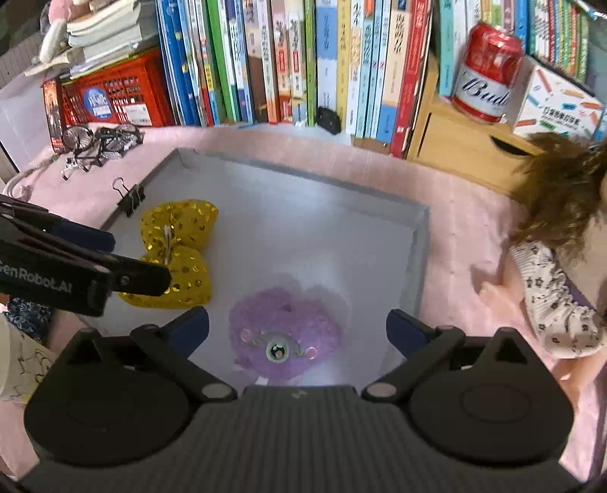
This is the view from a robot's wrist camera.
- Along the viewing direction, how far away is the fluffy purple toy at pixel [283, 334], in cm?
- About 18.0 centimeters from the camera.
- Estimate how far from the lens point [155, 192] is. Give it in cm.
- It's roughly 29.9 centimeters from the lens.
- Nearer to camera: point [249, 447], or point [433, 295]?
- Closer: point [249, 447]
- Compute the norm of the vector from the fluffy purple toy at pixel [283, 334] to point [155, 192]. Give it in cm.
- About 23.1 centimeters.
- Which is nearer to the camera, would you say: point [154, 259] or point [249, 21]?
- Point [154, 259] is in front.
